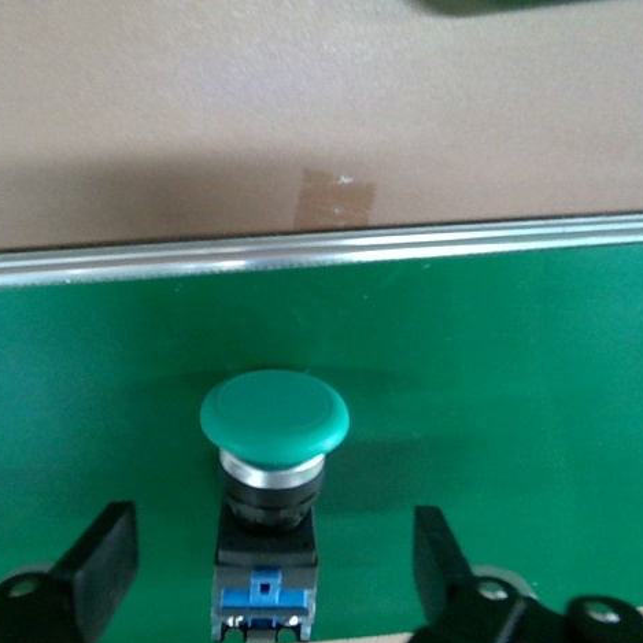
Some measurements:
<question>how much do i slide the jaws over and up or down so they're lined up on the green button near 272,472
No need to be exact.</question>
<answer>left by 0 inches, up by 1 inch</answer>
